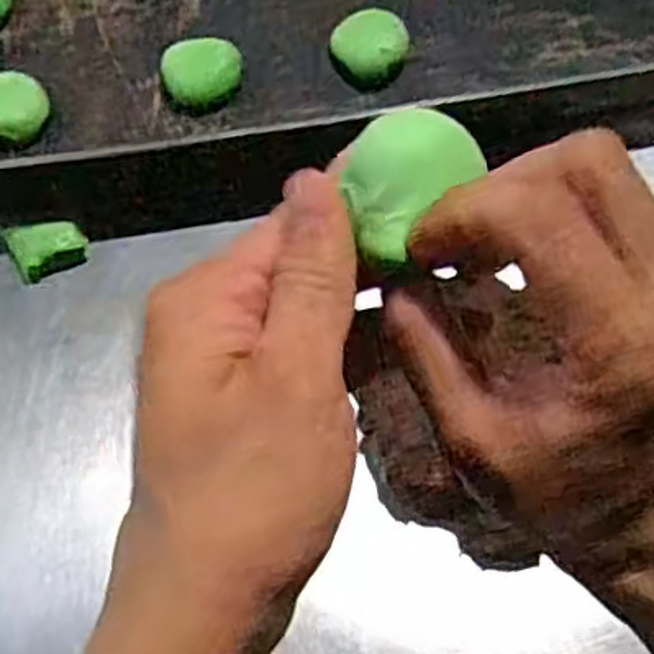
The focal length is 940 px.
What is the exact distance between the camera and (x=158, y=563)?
226mm

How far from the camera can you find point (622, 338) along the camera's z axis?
226 millimetres

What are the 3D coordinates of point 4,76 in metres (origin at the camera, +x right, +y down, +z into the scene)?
(-0.220, -0.170, 0.687)

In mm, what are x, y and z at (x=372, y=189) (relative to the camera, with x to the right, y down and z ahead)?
(13, -37, 264)

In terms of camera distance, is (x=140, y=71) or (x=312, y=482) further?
(x=140, y=71)

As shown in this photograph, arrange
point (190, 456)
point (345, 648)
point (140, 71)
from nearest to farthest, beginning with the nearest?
point (190, 456), point (345, 648), point (140, 71)

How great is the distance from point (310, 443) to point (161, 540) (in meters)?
0.042

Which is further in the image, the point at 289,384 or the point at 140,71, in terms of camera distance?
the point at 140,71

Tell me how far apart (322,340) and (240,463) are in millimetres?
36

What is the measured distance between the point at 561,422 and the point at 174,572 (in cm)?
10.5

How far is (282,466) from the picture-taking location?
0.226 meters

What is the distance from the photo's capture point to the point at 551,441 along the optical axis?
24.3 cm

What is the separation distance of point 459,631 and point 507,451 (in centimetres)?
31.6

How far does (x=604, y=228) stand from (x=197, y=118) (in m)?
0.501

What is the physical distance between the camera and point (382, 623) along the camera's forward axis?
0.533 meters

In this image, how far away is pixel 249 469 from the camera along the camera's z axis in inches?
8.84

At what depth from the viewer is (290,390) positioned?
0.227m

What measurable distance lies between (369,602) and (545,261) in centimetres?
35.8

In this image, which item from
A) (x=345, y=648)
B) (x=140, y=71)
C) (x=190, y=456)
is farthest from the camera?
(x=140, y=71)

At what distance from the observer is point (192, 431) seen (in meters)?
0.226

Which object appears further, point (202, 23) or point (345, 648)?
point (202, 23)

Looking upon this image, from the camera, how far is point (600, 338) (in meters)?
0.228

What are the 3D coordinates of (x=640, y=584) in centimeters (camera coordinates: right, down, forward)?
(9.5, 7.8, 27.6)
